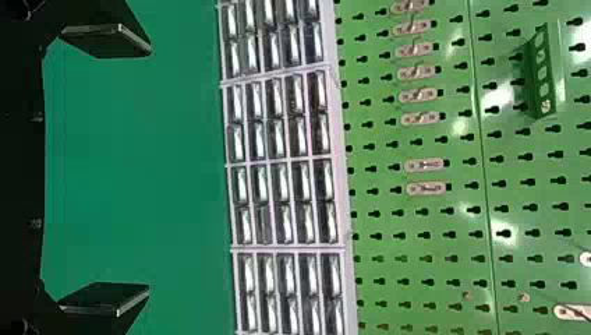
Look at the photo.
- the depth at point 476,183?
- That's 61.1 centimeters.
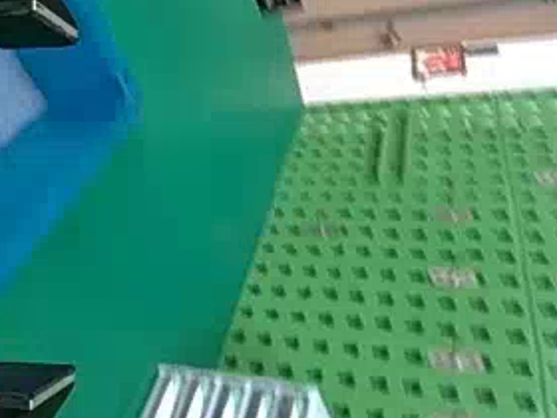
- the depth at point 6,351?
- That's 38.2 centimeters.
